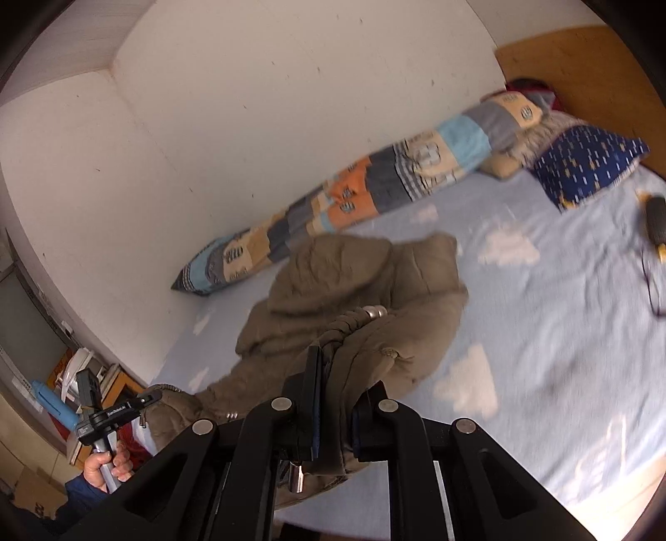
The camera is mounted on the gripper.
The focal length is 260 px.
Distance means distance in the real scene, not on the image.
distance between pixel x=444, y=155 and pixel x=530, y=346 = 58.6 cm
estimated depth of pixel x=530, y=346 = 24.3 cm
larger camera distance pixel x=497, y=365 or pixel x=485, y=424 = Pixel x=497, y=365
pixel x=444, y=155 camera range = 61.0 cm
range to pixel x=163, y=287 = 110.3 cm
sensor-to-pixel x=227, y=434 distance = 6.6 cm
pixel x=393, y=225 distance from viewpoint = 71.7 cm
